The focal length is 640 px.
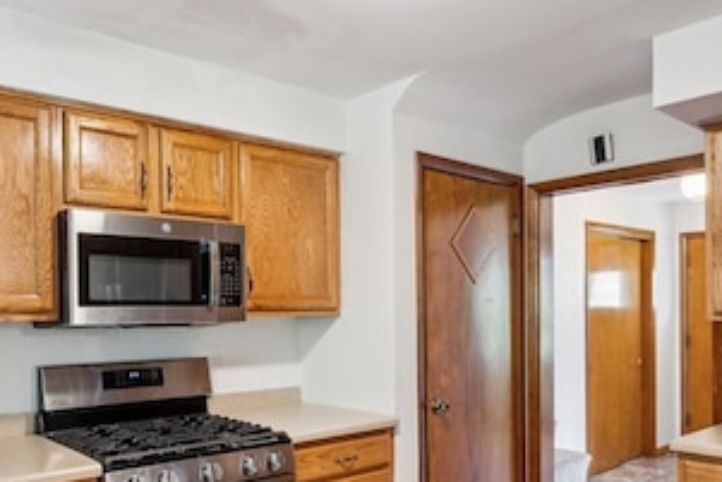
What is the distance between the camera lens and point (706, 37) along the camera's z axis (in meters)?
2.61

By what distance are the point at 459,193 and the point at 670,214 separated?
3875 mm

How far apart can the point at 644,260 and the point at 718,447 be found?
3.95 metres

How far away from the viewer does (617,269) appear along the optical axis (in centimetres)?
584

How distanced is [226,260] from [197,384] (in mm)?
592

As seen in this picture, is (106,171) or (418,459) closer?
(106,171)

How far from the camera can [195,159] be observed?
2.50 metres

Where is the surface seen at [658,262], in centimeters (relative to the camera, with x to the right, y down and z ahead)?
(248, 25, 627)

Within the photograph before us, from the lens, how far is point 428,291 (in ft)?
9.99

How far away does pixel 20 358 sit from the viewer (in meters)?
2.14

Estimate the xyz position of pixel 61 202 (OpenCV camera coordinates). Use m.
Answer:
(-1.03, -0.14, 2.07)

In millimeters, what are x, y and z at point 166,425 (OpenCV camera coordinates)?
(-753, 713, 2304)

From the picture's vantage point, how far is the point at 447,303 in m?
3.14

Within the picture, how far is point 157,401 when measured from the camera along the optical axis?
2.44m

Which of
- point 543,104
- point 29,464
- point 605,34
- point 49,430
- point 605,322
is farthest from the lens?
point 605,322

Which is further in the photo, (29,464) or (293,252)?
(293,252)

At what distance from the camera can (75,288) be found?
1.97 meters

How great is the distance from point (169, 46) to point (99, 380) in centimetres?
128

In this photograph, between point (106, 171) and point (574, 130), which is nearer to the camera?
point (106, 171)

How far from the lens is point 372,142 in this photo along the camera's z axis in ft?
9.93

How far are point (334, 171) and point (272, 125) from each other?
43cm

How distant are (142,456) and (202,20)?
147cm

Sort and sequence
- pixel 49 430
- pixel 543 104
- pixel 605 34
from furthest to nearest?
pixel 543 104, pixel 605 34, pixel 49 430
